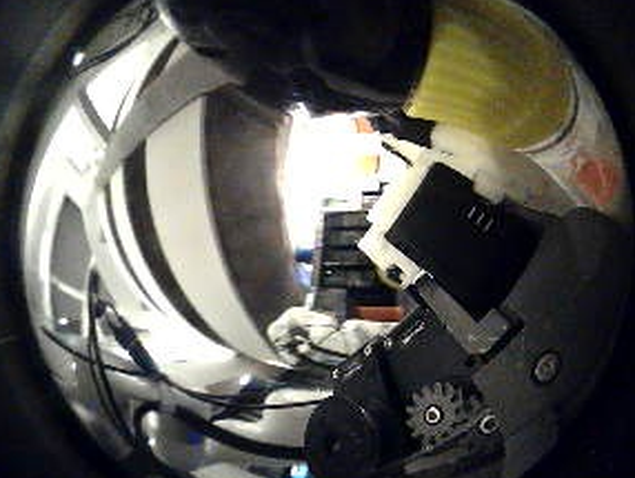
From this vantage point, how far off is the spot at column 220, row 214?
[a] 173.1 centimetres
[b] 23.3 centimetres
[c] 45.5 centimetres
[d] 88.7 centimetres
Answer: a
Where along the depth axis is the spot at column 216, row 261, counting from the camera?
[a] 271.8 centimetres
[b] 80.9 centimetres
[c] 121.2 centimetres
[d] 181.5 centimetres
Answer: d
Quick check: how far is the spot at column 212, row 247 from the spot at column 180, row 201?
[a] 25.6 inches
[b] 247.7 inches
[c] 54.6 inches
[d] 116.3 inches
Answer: a
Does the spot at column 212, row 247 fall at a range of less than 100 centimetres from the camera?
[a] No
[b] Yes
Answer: a
